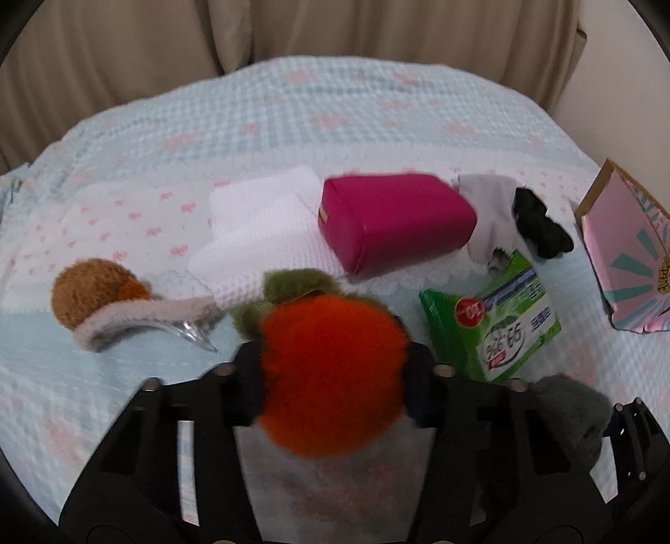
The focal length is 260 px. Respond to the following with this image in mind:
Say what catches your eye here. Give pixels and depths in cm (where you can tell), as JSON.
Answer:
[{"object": "magenta pouch", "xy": [394, 217], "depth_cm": 15.0}, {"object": "brown plush clip", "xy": [92, 293]}, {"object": "white folded towel", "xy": [260, 217], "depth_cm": 19.3}, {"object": "light blue checked bedcover", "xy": [293, 117], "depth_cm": 30.9}, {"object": "fluffy orange plush", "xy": [331, 373], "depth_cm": 8.8}]

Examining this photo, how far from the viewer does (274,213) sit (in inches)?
7.74

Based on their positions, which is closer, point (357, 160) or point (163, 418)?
point (163, 418)

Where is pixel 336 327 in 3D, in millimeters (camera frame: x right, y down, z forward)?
(1, 26, 96)

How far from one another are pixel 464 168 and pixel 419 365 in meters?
0.26

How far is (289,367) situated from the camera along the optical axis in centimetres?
9.0

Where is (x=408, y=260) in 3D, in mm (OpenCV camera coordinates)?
(50, 1, 167)

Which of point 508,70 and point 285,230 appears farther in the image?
point 508,70

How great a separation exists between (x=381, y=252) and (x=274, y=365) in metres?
0.09

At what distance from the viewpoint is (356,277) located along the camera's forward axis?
0.540 feet

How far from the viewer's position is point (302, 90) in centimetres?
35.4

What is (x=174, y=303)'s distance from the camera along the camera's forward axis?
0.412 feet

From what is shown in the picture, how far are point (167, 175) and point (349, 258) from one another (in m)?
0.22

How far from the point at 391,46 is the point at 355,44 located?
3.65 inches

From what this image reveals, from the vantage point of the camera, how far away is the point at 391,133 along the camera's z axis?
298 millimetres

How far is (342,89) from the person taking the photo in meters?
0.36

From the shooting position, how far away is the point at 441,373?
0.08 meters

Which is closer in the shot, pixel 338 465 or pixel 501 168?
pixel 338 465
